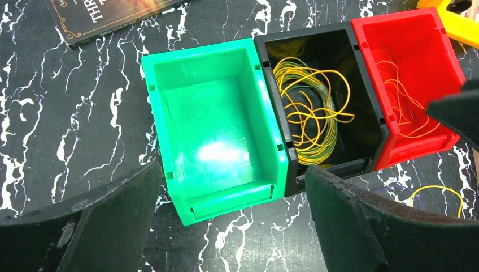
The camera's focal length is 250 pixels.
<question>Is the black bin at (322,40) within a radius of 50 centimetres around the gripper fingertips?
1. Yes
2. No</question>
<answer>1.</answer>
